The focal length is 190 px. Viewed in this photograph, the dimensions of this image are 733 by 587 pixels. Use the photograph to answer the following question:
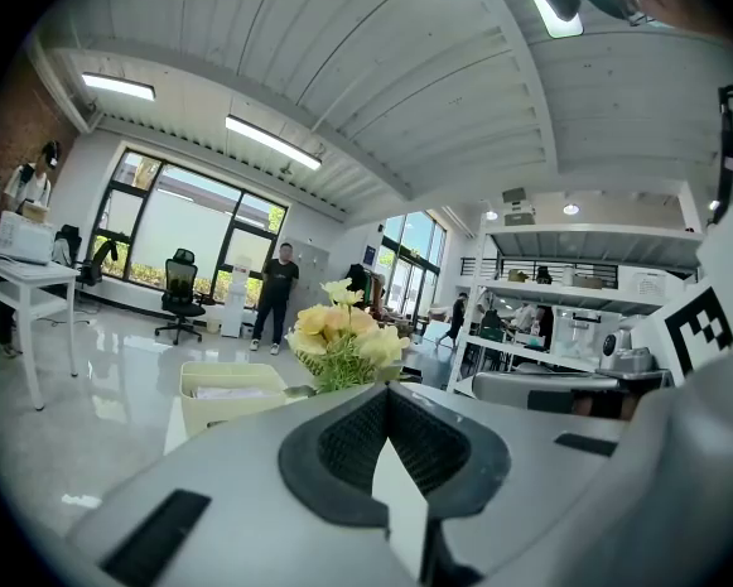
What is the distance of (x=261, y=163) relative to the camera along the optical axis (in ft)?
8.87

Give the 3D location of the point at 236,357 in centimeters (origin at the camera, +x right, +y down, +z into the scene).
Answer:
(-164.7, 80.8, 211.8)

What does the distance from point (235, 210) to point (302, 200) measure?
1291mm

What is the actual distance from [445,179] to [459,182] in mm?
218

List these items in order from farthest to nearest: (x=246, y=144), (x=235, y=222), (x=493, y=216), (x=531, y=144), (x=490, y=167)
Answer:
(x=493, y=216) → (x=235, y=222) → (x=246, y=144) → (x=490, y=167) → (x=531, y=144)

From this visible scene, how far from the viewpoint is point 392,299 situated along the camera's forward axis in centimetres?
558.8

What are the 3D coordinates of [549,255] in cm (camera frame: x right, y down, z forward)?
(163.5, -34.1, 125.8)

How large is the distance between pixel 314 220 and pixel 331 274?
3.953ft

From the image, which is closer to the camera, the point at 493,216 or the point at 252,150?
the point at 252,150

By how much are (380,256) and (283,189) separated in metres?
2.97

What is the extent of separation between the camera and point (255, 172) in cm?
284.5

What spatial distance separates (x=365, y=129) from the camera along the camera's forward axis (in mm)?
1705

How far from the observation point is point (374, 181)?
2.71m

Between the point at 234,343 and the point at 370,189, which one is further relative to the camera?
the point at 370,189

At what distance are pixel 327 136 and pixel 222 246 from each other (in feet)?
8.81

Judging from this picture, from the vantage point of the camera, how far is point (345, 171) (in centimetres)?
261.1

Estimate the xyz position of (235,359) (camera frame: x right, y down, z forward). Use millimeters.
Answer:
(-1639, 812, 2080)

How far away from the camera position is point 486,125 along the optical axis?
120.1 cm

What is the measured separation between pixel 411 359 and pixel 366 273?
204.6cm

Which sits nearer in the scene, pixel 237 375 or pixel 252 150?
pixel 237 375

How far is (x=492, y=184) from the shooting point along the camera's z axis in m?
1.73

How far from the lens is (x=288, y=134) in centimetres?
196.3

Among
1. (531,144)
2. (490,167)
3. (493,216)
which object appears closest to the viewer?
(531,144)
